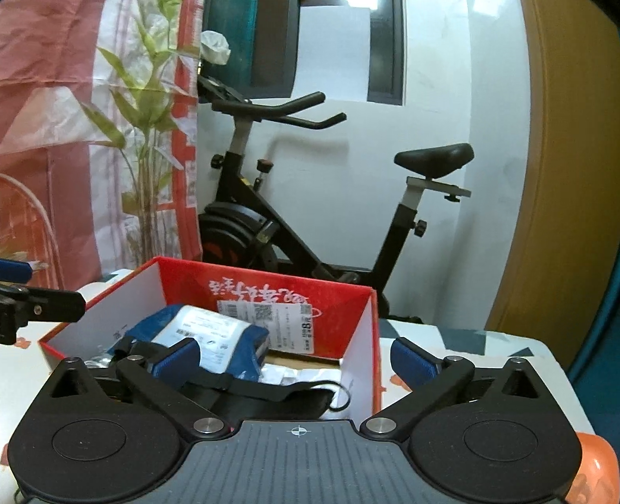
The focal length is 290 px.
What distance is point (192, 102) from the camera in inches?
29.29

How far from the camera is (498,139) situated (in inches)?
26.54

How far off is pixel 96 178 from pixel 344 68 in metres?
1.088

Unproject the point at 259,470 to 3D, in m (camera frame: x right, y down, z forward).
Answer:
(-0.009, 0.042, 0.044)

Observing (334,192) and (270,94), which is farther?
(270,94)

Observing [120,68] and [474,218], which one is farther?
[474,218]

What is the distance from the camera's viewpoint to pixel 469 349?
0.433 m

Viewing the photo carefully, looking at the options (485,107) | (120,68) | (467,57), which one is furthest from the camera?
(467,57)

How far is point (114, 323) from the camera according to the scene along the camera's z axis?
29.1cm

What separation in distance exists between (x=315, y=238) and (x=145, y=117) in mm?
823

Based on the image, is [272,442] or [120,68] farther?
[120,68]

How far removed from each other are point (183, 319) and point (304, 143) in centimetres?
97.1

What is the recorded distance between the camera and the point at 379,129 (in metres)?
1.047

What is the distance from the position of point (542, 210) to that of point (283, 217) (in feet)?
3.215

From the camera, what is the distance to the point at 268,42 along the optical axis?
1.190 m

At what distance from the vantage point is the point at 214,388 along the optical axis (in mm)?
245

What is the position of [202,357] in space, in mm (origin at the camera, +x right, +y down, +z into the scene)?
(-115, 112, 283)

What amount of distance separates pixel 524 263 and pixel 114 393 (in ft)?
2.187

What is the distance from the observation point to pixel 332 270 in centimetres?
83.4

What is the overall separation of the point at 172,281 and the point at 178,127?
552mm

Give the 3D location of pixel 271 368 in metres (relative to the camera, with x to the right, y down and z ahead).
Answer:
(-0.044, 0.134, 0.319)

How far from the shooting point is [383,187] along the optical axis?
1.109 m

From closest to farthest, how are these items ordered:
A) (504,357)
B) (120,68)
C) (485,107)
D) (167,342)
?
1. (167,342)
2. (504,357)
3. (120,68)
4. (485,107)
